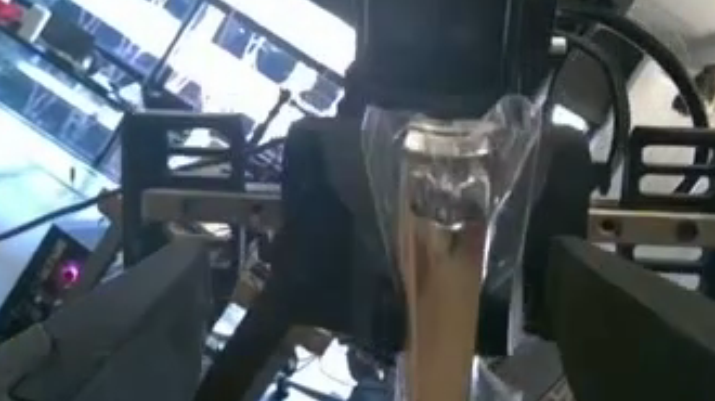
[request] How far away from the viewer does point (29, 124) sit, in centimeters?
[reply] Close to 415.6 centimeters.
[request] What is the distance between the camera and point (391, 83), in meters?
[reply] Depth: 0.219 meters.
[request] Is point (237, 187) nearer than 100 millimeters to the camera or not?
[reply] Nope
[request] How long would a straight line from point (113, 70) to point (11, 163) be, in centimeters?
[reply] My estimate is 82.4 centimeters.
